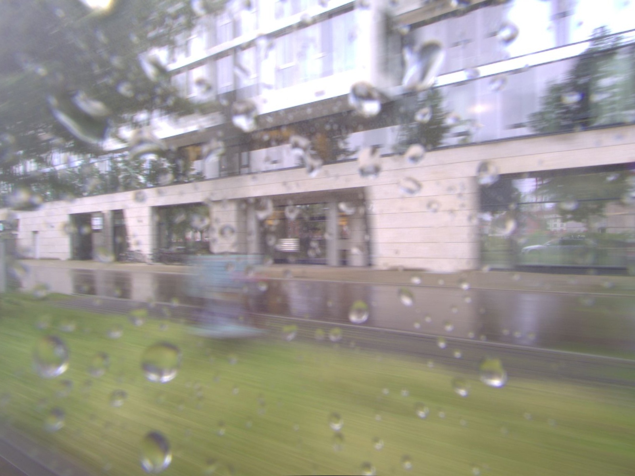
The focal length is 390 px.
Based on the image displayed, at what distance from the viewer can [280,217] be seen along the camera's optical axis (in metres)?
23.2

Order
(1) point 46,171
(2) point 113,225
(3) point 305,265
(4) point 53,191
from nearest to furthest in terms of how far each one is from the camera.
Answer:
(1) point 46,171
(4) point 53,191
(3) point 305,265
(2) point 113,225

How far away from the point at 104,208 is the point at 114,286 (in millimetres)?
5678

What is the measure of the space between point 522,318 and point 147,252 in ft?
81.3

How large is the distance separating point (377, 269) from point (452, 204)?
4.17 m

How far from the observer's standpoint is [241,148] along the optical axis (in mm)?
4533

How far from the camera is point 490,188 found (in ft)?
47.9

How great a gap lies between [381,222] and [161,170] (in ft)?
57.5

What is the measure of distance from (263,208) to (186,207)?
5174 millimetres

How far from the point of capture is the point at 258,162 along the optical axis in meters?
23.2

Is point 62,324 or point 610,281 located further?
point 610,281

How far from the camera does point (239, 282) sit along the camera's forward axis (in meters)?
4.38

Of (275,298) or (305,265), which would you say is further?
(305,265)

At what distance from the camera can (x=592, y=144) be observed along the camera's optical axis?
498 inches

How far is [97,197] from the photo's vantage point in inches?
1187

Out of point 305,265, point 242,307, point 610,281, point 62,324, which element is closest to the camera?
point 242,307

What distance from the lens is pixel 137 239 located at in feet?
89.4

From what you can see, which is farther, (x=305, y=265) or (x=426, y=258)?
(x=305, y=265)

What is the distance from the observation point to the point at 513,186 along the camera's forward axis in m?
14.2

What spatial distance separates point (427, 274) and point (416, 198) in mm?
3162

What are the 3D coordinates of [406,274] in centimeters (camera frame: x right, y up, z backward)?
(354, -138, -1522)

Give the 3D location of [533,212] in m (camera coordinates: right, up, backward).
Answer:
(7.98, 0.90, -14.10)

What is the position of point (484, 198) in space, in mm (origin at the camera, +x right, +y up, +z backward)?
(6410, 1471, -14733)
